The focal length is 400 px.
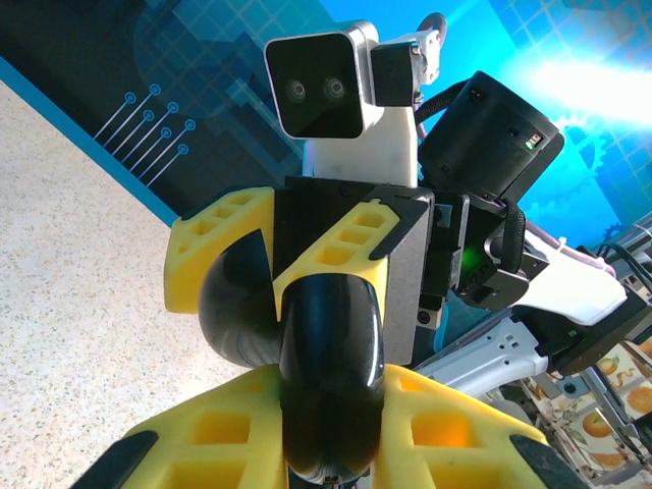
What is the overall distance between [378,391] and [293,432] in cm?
1.6

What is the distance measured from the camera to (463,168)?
21.4 cm

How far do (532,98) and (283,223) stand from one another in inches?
24.64

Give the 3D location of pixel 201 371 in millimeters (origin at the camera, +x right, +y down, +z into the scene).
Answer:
(-156, 160, 495)

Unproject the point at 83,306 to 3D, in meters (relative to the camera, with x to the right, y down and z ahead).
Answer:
(-0.259, 0.066, 0.419)

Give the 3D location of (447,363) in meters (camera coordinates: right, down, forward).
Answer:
(0.147, 0.143, 0.476)

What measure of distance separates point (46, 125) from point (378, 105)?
59.5 cm

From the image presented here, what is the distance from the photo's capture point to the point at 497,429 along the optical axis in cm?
6.2

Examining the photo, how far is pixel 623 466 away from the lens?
306.7 cm

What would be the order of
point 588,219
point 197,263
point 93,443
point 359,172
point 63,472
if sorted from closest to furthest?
point 197,263 < point 359,172 < point 63,472 < point 93,443 < point 588,219

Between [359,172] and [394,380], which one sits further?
[359,172]

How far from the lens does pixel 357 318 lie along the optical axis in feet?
0.236

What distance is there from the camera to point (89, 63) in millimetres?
609

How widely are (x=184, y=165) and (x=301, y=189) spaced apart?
1.827ft

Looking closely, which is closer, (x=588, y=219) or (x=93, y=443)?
(x=93, y=443)

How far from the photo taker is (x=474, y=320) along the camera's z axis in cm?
83.0

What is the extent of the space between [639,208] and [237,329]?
86.7cm

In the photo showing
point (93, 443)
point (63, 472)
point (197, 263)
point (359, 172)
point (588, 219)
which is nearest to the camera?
point (197, 263)

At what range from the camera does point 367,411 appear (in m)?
0.067

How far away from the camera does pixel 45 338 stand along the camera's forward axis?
0.364 meters

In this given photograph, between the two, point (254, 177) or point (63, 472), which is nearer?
point (63, 472)

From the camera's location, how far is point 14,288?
372 mm

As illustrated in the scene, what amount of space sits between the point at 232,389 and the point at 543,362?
461mm
